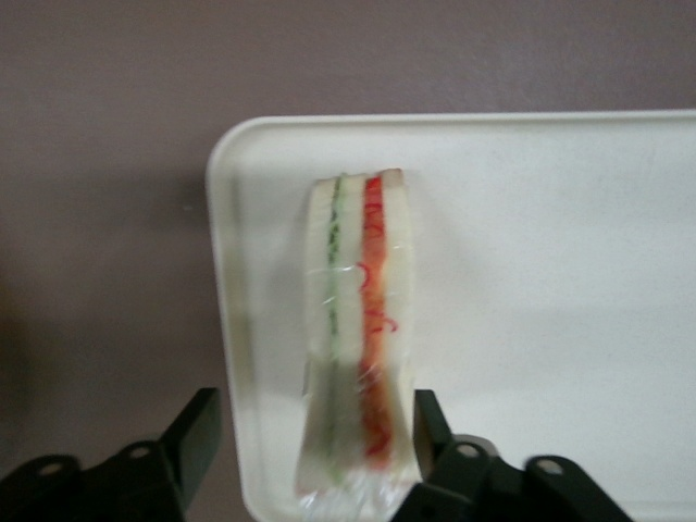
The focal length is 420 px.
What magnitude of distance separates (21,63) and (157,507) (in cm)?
24.3

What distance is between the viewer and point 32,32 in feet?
0.701

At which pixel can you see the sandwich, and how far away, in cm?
(359, 337), 16.5 cm

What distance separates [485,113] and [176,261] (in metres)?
0.190

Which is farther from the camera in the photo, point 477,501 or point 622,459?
point 622,459

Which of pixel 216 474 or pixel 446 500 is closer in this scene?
pixel 446 500

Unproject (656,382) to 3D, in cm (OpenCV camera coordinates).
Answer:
(18.8, 7.1, 25.8)

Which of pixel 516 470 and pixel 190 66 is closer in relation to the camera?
pixel 516 470

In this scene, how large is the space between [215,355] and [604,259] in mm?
236

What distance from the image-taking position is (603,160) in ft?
0.728

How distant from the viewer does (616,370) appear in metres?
0.256

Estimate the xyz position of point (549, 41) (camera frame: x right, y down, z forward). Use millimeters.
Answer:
(98, -111, 207)

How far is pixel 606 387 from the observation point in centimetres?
26.0

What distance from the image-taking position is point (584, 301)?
0.245m

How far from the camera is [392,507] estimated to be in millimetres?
157

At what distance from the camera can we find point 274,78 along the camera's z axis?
21.6 cm

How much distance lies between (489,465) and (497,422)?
18.1 cm

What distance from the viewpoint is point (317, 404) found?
0.167 meters
